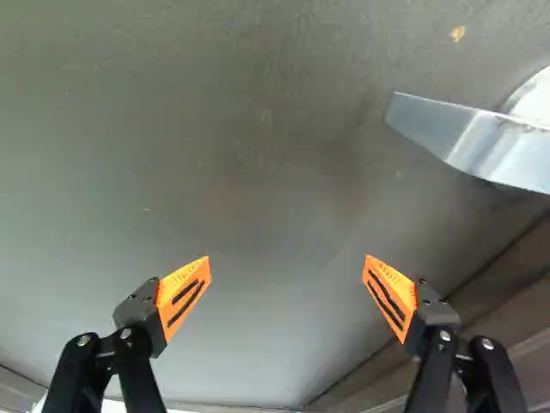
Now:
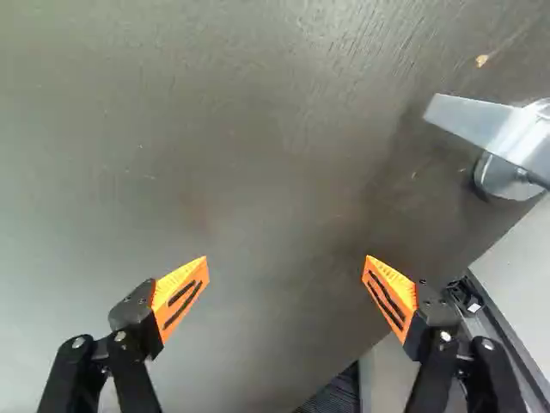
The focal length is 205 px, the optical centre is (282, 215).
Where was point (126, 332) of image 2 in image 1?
on the gripper
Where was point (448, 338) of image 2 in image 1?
on the gripper
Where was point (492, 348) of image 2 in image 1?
on the gripper
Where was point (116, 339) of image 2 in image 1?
on the gripper
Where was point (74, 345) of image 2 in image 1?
on the gripper
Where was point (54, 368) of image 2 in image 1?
on the gripper
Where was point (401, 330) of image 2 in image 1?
on the gripper
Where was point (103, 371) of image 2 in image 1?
on the gripper
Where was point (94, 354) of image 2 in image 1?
on the gripper
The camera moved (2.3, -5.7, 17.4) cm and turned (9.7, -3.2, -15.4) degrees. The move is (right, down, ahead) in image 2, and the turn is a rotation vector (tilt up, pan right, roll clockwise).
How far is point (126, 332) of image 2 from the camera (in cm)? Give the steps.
Same point in image 1: it moves with the camera, so can't triangulate
Depth ≈ 10.1 cm
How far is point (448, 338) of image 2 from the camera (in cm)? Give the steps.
Same point in image 1: it moves with the camera, so can't triangulate
Depth ≈ 10.2 cm
